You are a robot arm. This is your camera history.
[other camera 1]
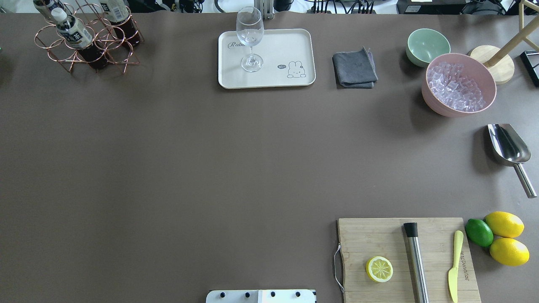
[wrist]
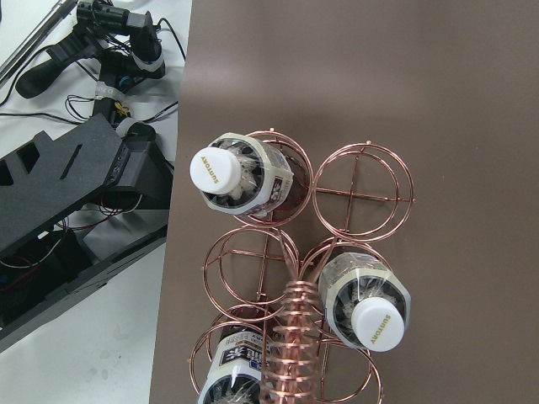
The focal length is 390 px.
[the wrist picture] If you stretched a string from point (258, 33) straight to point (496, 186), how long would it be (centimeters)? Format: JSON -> {"estimate_cm": 32.4}
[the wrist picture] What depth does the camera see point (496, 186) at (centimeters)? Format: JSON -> {"estimate_cm": 43.8}
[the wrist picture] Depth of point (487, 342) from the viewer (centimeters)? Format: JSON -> {"estimate_cm": 44.3}
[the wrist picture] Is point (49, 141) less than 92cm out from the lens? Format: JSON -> {"estimate": true}
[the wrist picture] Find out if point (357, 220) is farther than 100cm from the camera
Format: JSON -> {"estimate": false}
